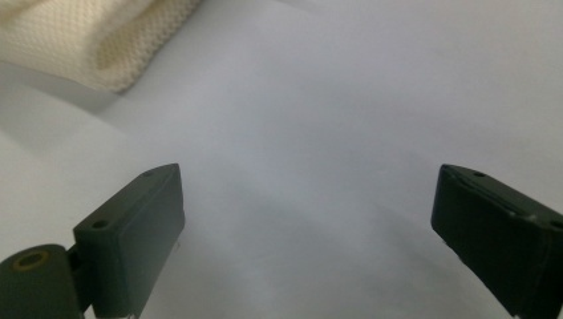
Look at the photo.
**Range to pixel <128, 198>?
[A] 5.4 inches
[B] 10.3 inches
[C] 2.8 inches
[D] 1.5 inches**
C

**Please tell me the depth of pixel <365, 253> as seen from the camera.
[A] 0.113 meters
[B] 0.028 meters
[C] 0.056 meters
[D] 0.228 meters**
A

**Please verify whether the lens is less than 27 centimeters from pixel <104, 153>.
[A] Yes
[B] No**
A

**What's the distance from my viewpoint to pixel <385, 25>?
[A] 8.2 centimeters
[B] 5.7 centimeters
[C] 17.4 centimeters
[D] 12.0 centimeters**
C

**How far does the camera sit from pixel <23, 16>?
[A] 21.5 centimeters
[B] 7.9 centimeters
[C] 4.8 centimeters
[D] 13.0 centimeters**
D

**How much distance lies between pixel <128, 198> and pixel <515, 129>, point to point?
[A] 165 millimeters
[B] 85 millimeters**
A

